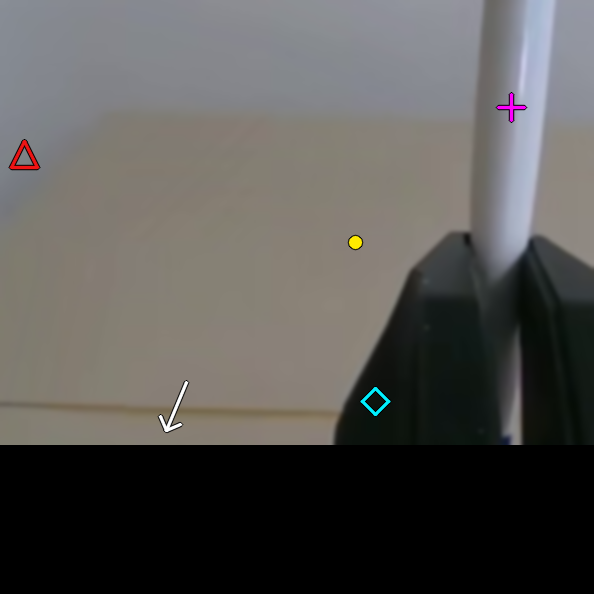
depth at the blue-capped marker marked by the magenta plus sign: 0.118 m
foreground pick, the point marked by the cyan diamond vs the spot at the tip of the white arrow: the point marked by the cyan diamond
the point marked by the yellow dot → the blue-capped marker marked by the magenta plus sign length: 0.532 m
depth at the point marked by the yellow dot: 0.649 m
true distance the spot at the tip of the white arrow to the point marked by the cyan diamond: 0.386 m
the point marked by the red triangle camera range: 1.004 m
